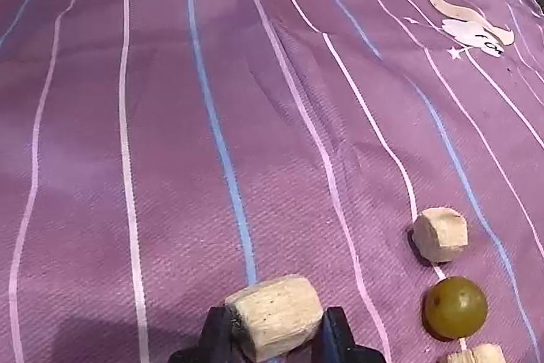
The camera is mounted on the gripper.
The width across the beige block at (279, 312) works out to 3 cm.
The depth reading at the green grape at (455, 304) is 13 cm.
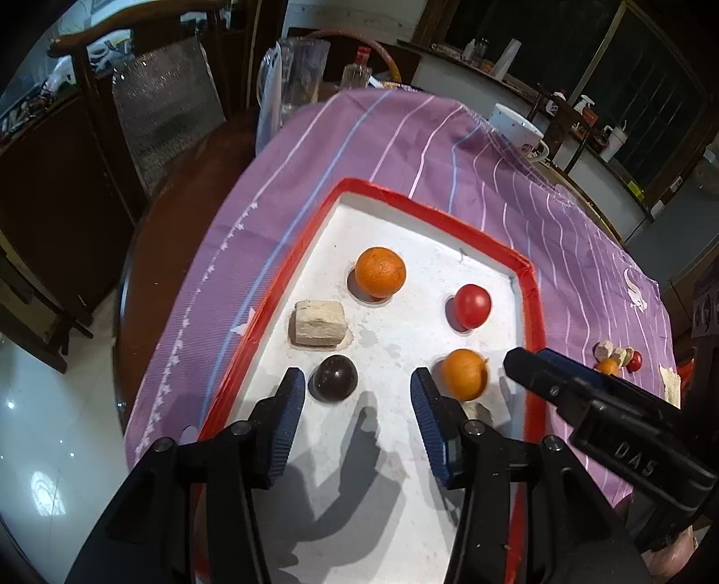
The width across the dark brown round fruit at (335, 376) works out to 3 cm.
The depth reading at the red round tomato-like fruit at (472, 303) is 19 cm.
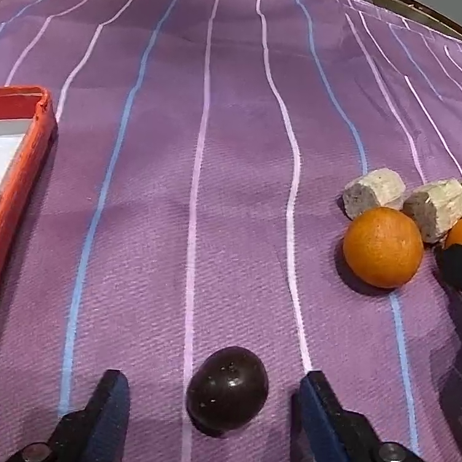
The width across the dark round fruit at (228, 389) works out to 3 cm.
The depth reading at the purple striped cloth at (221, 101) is 20 cm.
